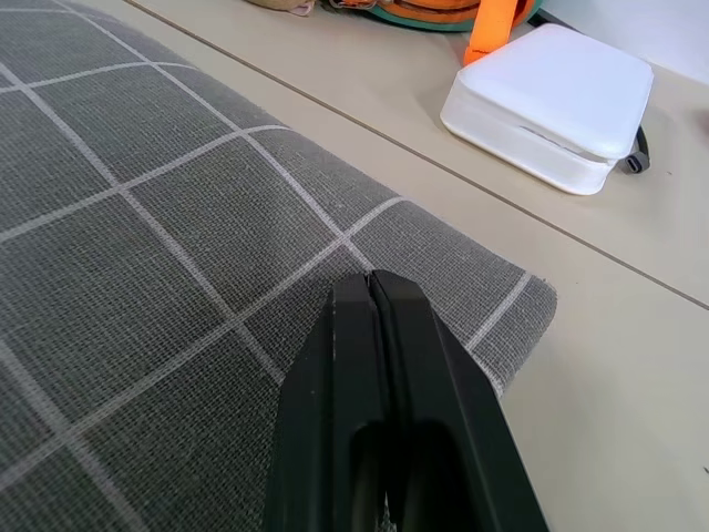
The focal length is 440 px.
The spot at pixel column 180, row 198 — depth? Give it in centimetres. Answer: 10.5
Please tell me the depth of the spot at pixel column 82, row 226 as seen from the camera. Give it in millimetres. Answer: 95
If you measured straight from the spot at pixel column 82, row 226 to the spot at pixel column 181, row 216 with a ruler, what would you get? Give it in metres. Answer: 0.021
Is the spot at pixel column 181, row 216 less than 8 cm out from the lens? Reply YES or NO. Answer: NO
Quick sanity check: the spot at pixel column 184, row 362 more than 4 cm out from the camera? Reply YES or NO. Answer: YES
